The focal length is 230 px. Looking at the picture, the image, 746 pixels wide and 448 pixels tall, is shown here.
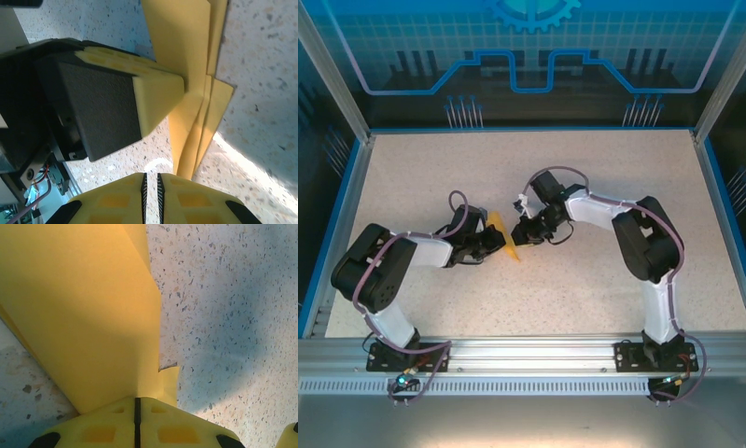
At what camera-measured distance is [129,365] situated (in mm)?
85

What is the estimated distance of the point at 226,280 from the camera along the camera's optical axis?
13.7 cm

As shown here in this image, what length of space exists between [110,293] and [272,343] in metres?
0.177

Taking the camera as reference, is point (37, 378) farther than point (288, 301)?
No

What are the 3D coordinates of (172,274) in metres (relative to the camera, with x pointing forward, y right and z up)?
(0.103, 0.011, 0.028)

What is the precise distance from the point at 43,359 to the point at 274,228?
0.189 m

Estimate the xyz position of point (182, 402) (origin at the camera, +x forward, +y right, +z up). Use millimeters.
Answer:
(122, 17, -34)

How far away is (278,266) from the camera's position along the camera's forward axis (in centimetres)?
19.1

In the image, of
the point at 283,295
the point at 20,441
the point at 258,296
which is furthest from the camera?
the point at 283,295

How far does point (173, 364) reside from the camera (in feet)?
0.370

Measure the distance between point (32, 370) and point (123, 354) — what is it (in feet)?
0.098

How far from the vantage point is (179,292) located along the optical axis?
0.356ft

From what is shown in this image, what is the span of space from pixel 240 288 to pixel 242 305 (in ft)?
0.040

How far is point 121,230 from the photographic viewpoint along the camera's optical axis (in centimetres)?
7.2

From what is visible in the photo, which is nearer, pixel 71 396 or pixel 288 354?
pixel 71 396

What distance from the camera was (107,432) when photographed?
0.070 meters

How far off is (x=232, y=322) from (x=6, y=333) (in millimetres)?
127

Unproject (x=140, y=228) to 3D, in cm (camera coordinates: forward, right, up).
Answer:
(8.1, -0.3, 3.9)

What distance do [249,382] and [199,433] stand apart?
0.131m

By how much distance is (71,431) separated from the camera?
6.4cm

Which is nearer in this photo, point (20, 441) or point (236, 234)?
point (20, 441)

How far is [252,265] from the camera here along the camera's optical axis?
0.518 ft

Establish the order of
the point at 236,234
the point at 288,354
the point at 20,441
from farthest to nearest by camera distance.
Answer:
the point at 288,354, the point at 236,234, the point at 20,441
